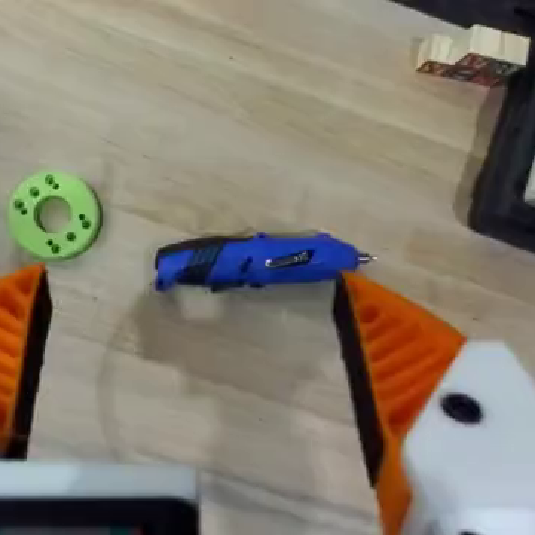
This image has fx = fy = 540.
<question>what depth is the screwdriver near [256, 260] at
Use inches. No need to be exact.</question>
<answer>Around 21 in.</answer>
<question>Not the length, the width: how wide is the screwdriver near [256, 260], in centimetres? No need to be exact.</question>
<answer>About 5 cm across.</answer>
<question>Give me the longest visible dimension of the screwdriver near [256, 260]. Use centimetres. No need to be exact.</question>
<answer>I'd put the screwdriver near [256, 260] at 20 cm.</answer>
